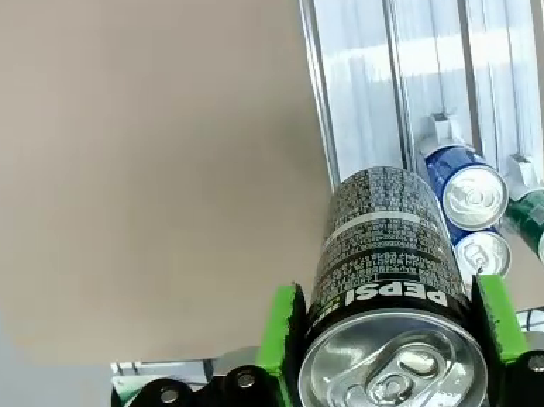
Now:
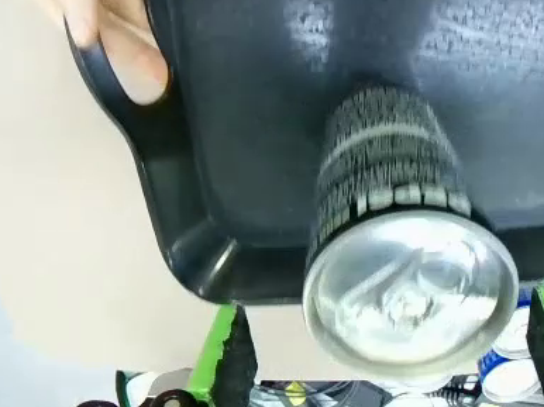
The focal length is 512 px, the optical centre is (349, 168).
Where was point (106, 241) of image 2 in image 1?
[93, 214]
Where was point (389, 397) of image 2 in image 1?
hidden
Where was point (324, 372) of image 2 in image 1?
hidden
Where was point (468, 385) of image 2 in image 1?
hidden
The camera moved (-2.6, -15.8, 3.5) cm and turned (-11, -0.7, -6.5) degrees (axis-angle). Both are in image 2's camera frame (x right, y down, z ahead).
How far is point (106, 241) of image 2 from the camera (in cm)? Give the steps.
Same point in image 1: (93, 214)
Lens distortion: too large to triangulate
Estimated depth ≈ 49.0 cm
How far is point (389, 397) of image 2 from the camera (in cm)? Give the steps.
Same point in image 1: hidden, so can't triangulate
Estimated depth ≈ 77.5 cm
